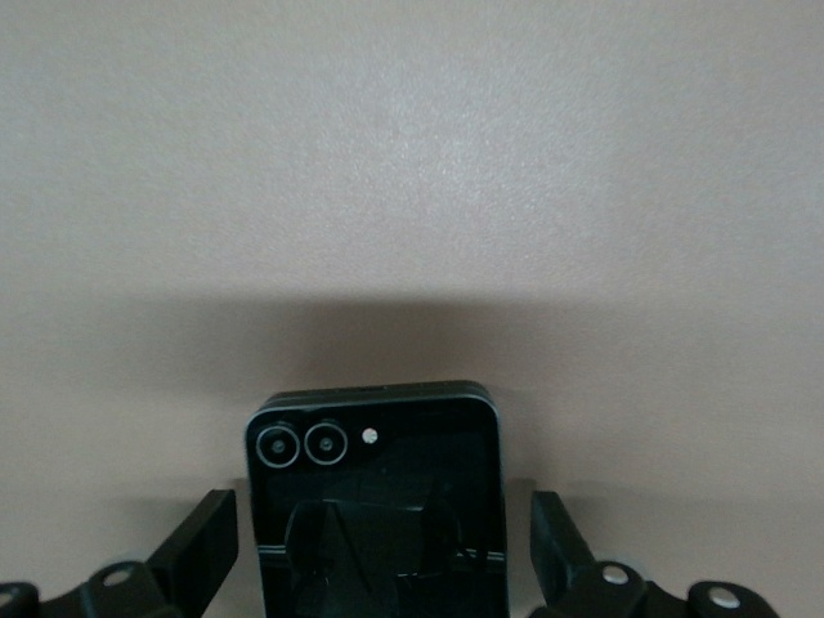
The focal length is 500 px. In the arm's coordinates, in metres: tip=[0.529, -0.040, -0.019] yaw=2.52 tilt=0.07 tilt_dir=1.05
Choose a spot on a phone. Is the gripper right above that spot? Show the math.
Phone: pixel (376, 486)
Going straight down, the gripper lands at: (384, 503)
Gap right in the picture ≈ 0.000 m
Gap up in the picture ≈ 0.023 m
Picture right, in the arm's axes = (cos(yaw), sin(yaw)) = (cos(2.52), sin(2.52)) = (-0.813, 0.582)
Picture up, in the arm's axes = (-sin(yaw), cos(yaw)) = (-0.582, -0.813)
Move = gap right × picture right + gap up × picture up = 0.000 × (-0.813, 0.582) + 0.023 × (-0.582, -0.813) = (-0.013, -0.019) m
Goal = tip + move = (0.529, -0.040) + (-0.013, -0.019) = (0.516, -0.059) m
Length of the move = √((-0.013)² + (-0.019)²) = 0.023 m
Lined up (within 0.02 m)? 0.023 ≥ 0.02, so no
